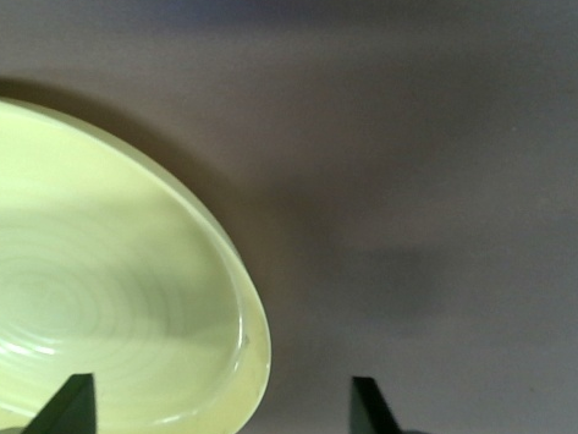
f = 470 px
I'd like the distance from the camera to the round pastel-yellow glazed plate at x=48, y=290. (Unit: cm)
About 17.8 centimetres.

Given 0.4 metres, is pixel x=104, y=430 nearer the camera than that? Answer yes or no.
yes

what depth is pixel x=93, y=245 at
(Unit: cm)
16.5 centimetres, roughly.

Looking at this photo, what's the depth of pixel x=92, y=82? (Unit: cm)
Maybe 13.5 centimetres.

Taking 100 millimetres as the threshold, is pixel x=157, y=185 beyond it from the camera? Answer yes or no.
yes

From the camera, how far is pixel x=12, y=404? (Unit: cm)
21.7 centimetres or so.

